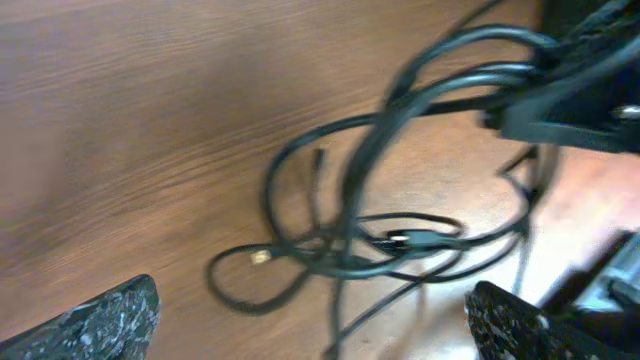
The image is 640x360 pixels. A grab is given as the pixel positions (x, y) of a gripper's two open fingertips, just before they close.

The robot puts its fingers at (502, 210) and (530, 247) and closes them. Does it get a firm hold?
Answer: Yes

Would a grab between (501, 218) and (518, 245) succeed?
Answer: Yes

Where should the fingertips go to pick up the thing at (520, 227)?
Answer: [[498, 219], [519, 245]]

